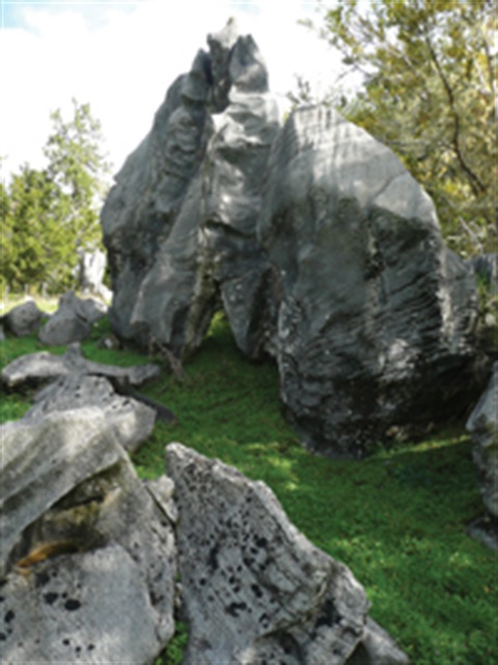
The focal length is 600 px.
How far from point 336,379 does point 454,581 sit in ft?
12.0

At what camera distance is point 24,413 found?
10.6m

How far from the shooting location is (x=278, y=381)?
1186cm

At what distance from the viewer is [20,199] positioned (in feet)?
112

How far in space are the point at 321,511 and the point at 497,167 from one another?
11598 millimetres

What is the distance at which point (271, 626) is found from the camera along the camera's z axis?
4434 mm

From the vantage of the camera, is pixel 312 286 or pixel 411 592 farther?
pixel 312 286

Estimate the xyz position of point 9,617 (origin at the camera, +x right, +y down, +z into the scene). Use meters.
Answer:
(-1.71, 2.04, 4.32)

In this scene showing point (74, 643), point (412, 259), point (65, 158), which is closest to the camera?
point (74, 643)

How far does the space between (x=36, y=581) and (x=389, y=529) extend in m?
3.92

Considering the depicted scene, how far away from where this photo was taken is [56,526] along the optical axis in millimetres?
4711

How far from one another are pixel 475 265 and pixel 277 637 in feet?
25.3

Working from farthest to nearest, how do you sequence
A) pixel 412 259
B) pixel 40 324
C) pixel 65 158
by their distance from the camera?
pixel 65 158 → pixel 40 324 → pixel 412 259

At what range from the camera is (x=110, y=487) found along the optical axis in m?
5.06

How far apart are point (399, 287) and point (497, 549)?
3843 millimetres

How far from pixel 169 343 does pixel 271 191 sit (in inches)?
199

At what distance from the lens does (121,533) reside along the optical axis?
5043 millimetres

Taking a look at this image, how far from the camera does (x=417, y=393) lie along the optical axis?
29.5ft

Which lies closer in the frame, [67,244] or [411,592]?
[411,592]

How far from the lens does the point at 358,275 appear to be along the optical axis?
873 cm

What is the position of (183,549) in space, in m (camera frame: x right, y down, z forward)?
(-0.58, 1.92, 5.34)

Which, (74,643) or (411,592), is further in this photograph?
(411,592)

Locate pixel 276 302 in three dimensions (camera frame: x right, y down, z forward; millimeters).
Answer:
(557, -609, 12234)
